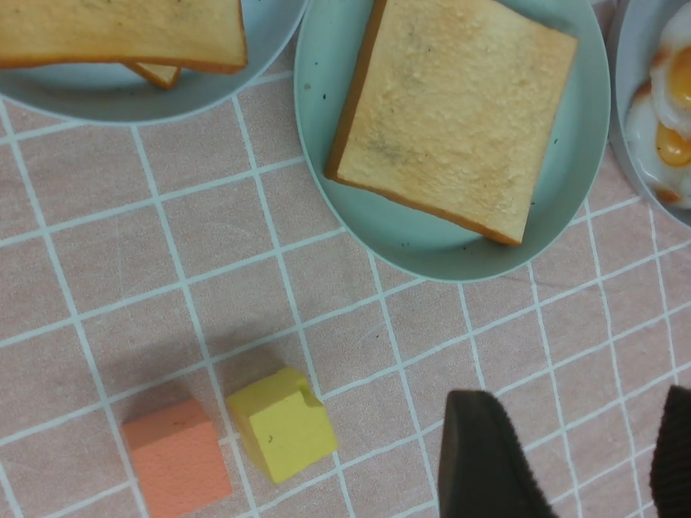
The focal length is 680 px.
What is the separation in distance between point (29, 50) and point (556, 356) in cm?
32.6

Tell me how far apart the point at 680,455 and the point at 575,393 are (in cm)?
33.1

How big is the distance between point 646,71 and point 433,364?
0.722 feet

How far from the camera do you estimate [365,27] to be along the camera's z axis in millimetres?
343

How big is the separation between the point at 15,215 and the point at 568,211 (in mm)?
284

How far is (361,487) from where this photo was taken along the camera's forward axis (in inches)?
14.35

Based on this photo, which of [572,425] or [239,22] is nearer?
[239,22]

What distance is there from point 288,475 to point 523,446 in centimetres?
16.8

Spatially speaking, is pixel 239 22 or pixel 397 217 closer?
pixel 239 22

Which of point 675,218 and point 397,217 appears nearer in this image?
point 397,217

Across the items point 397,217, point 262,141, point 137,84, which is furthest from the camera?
point 397,217

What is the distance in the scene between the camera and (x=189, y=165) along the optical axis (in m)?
0.313

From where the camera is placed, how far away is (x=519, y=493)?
8.6 centimetres

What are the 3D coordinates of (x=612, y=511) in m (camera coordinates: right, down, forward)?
(0.171, 0.163, 0.445)

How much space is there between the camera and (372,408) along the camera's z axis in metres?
0.365

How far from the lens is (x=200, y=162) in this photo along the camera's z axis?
31.5 cm

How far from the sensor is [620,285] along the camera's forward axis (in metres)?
0.435

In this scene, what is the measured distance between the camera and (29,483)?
29.2cm

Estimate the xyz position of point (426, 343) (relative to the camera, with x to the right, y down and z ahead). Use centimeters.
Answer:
(4.4, 4.6, 37.6)

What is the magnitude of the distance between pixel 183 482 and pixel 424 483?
0.493 feet

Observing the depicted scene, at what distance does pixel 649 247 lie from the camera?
17.45 inches

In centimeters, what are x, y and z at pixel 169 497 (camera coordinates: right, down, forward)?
(-7.4, 10.1, 28.5)

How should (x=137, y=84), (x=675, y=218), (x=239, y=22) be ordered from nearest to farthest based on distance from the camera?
1. (x=239, y=22)
2. (x=137, y=84)
3. (x=675, y=218)
